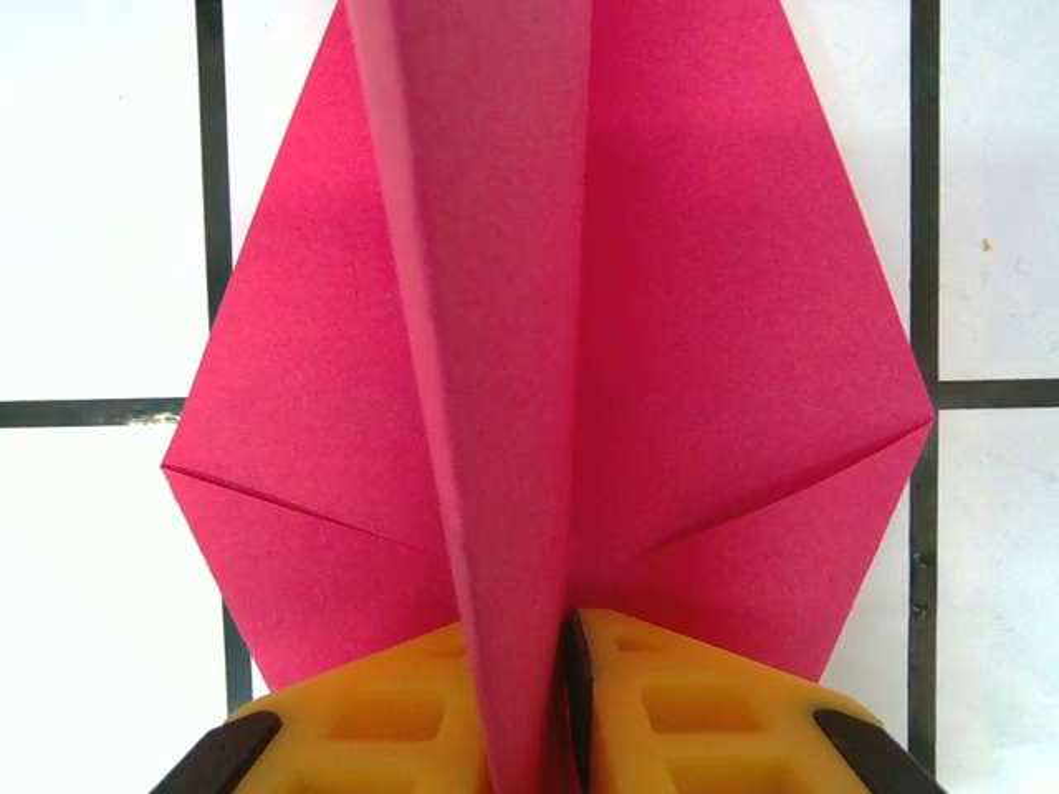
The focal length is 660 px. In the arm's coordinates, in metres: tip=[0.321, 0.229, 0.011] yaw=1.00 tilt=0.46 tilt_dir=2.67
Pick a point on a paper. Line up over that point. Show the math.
Paper: at (583, 359)
Spot straight below the gripper: (543, 639)
Gap right in the image: about 0.007 m
Gap up in the image: about 0.040 m
Image right, in the arm's axes = (cos(yaw), sin(yaw)) = (cos(1.00), sin(1.00)) = (0.540, 0.841)
Image up, in the arm's axes = (-sin(yaw), cos(yaw)) = (-0.841, 0.540)
Move = gap right * image right + gap up * image up = 0.007 * (0.540, 0.841) + 0.040 * (-0.841, 0.540) = (-0.030, 0.027) m
Target = tip + move = (0.321, 0.229) + (-0.030, 0.027) = (0.291, 0.256) m
Length of the move = sqrt((-0.030)^2 + 0.027^2) = 0.040 m
Lined up before the move (within 0.02 m)? 0.040 >= 0.02, so no
